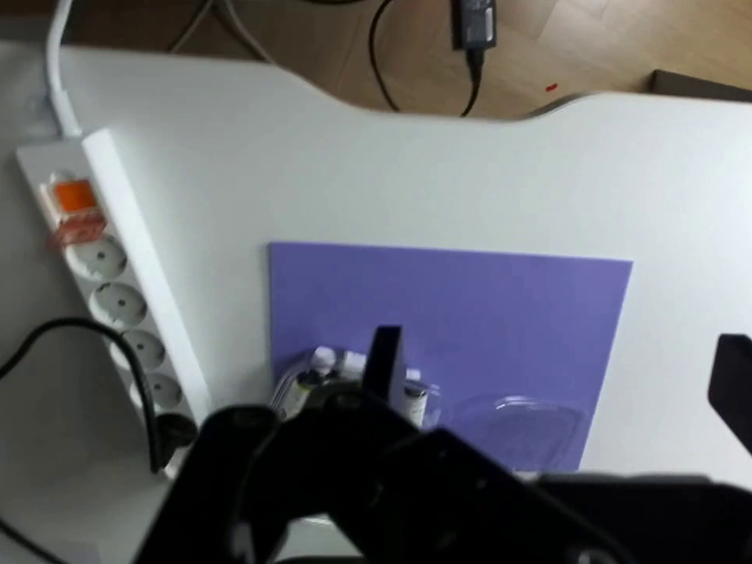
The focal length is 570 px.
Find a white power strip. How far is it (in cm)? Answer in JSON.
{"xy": [113, 263], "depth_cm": 43.1}
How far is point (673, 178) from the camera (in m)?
0.501
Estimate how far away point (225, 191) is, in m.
0.450
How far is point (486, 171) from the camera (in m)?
0.473
